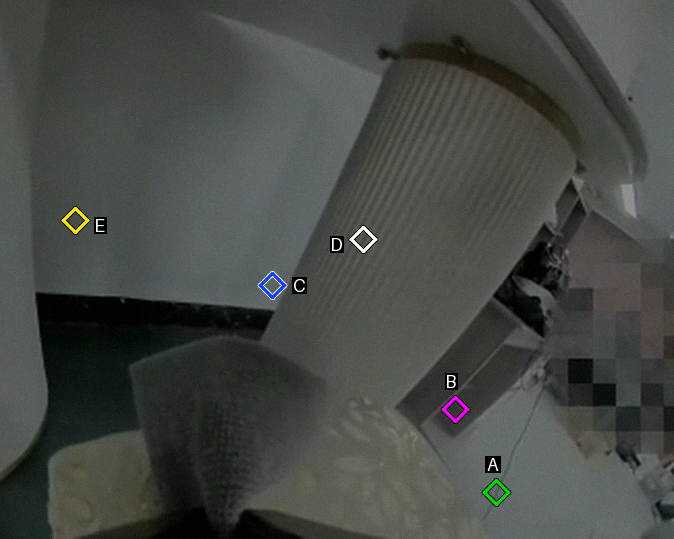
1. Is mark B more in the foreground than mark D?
No.
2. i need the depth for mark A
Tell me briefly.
Around 139.4cm.
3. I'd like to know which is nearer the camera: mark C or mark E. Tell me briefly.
Mark E is nearer the lens.
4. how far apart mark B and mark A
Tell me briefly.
50.3cm
